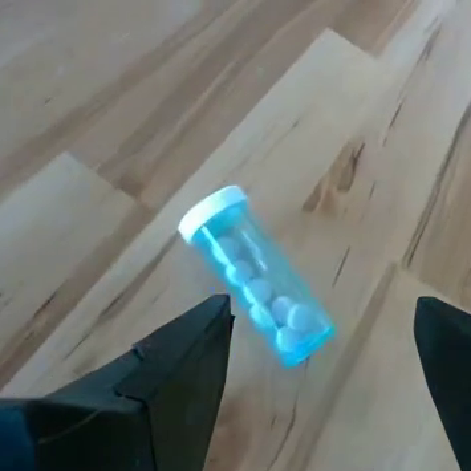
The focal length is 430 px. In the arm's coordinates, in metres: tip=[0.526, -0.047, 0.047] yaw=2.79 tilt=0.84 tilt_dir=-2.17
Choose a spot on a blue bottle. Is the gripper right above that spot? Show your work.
Blue bottle: at (256, 292)
Where the gripper would land: (287, 352)
Gap right in the picture: about -0.013 m
Gap up in the picture: about 0.020 m
Picture right, in the arm's axes = (cos(yaw), sin(yaw)) = (cos(2.79), sin(2.79)) = (-0.939, 0.344)
Picture up, in the arm's axes = (-sin(yaw), cos(yaw)) = (-0.344, -0.939)
Move = gap right * picture right + gap up * picture up = -0.013 * (-0.939, 0.344) + 0.020 * (-0.344, -0.939) = (0.005, -0.023) m
New position = tip + move = (0.526, -0.047) + (0.005, -0.023) = (0.531, -0.070) m
Distance to move = sqrt(0.005^2 + (-0.023)^2) = 0.024 m
Lined up (within 0.02 m)? 0.024 >= 0.02, so no
